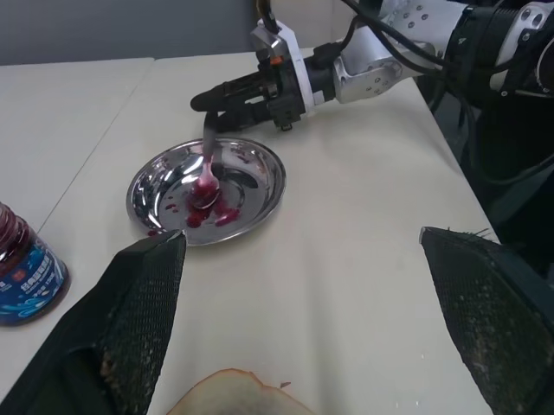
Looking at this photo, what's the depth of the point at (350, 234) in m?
0.277 metres

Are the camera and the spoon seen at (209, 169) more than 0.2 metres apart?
yes

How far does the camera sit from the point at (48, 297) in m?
0.243 metres

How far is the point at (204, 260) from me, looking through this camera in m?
0.271 metres

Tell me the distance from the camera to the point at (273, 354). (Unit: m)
0.216 metres

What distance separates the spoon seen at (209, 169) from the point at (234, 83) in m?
0.092 metres

